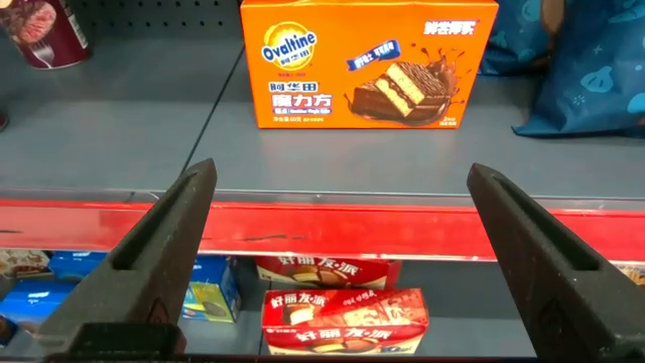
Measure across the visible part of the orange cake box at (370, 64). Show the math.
True span: about 18.2 cm
Edge pixels: (249, 64), (478, 64)
Apparent span = 478 - 249 = 229 px
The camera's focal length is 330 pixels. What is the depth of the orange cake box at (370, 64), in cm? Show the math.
Depth = focal length * true span / apparent span = 330 * 18.2 / 229 = 26.2 cm
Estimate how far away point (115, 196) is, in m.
0.240
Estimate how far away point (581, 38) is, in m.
0.258
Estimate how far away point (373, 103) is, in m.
0.285
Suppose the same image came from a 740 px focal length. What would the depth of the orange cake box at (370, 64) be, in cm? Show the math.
Depth = focal length * true span / apparent span = 740 * 18.2 / 229 = 58.8 cm
